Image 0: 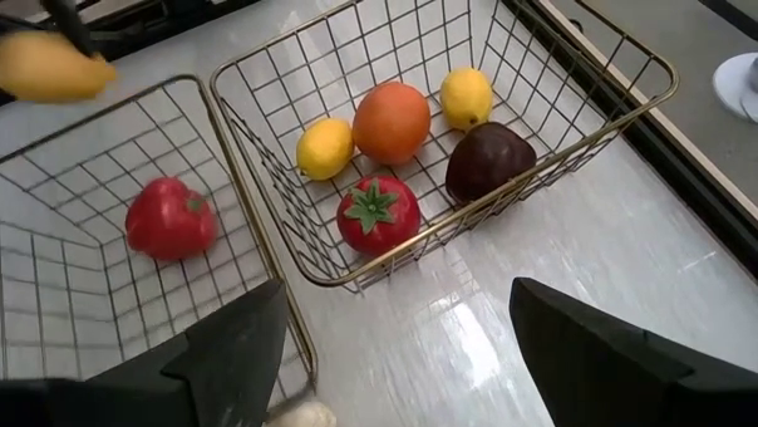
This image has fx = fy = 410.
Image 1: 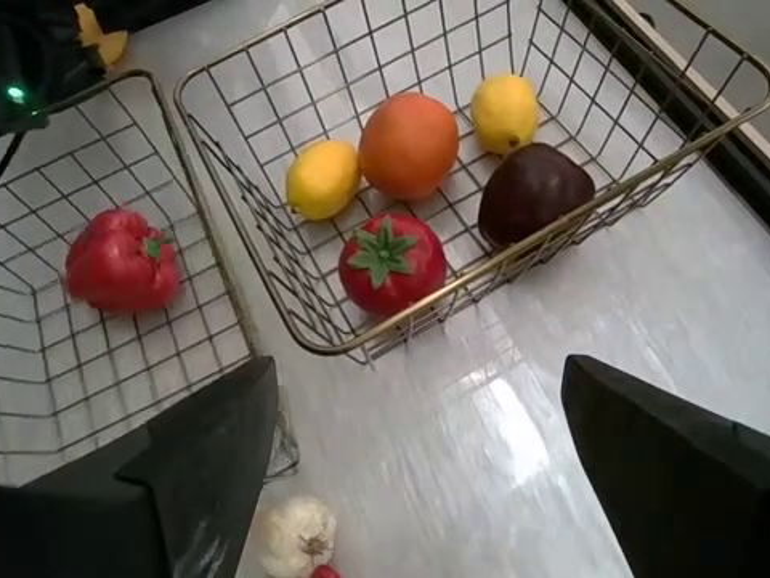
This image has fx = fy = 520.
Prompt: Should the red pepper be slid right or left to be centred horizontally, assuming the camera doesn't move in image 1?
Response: right

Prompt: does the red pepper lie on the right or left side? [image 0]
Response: left

